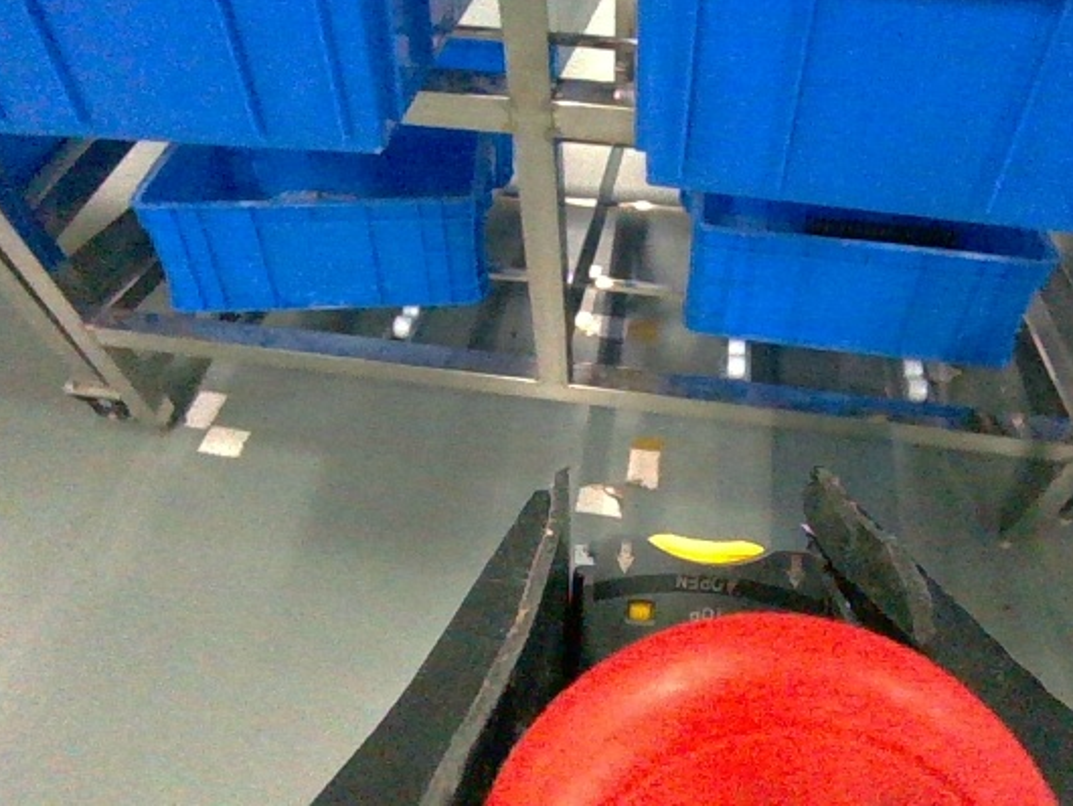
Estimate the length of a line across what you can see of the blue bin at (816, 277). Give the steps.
Real span ~ 40.7 cm
Edge pixels: (692, 263), (1030, 301)
Apparent span = sqrt((1030 - 692)**2 + (301 - 263)**2) = 340 px
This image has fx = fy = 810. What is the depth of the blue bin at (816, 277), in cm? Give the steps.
Depth = focal length * real span / apparent span = 810 * 40.7 / 340 = 97.0 cm
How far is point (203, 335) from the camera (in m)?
1.057
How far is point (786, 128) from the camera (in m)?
0.516
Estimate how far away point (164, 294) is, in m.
1.181
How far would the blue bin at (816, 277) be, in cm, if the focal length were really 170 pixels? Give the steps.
Depth = focal length * real span / apparent span = 170 * 40.7 / 340 = 20.4 cm
